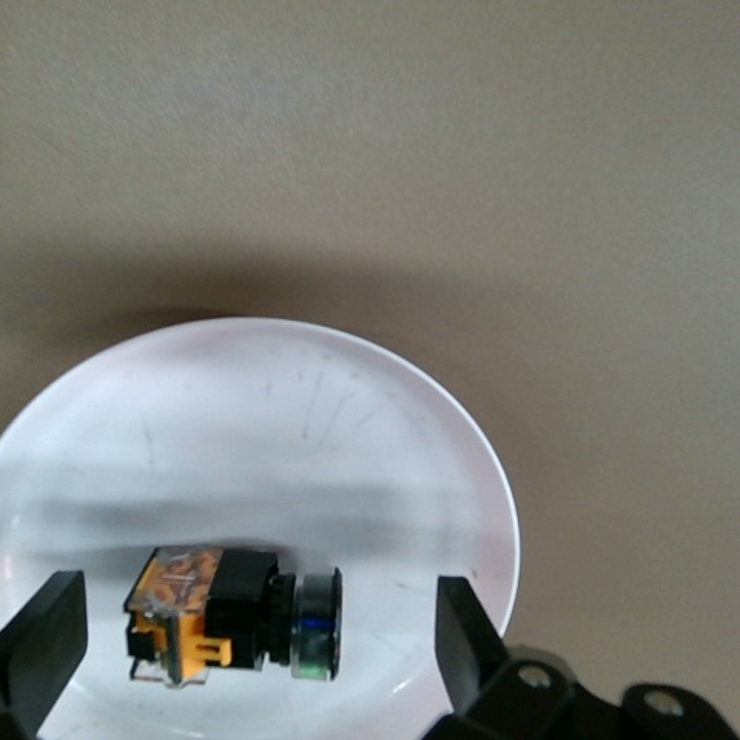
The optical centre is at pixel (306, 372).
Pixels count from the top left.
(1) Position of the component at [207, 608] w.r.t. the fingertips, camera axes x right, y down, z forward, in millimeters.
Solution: (-19, 13, 19)
